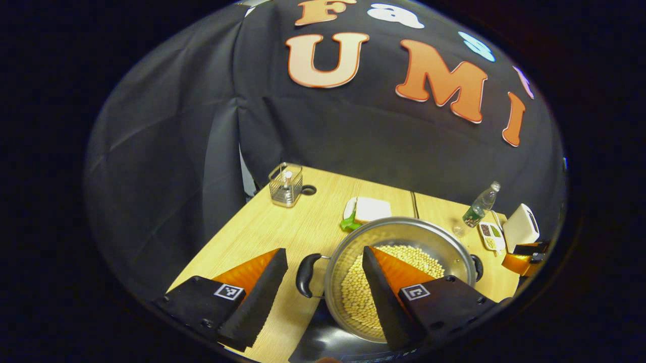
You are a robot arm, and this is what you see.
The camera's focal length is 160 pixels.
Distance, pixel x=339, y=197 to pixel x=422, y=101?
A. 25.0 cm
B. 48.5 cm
B
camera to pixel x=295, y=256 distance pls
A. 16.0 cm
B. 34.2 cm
B
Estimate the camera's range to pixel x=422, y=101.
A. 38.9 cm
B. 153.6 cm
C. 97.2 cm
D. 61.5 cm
A
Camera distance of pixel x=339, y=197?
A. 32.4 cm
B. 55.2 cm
B
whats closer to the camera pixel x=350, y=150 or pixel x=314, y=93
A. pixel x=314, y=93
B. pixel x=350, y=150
A
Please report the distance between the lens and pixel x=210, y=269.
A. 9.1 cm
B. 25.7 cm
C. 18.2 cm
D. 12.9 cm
B
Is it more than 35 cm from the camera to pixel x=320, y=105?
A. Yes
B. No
A
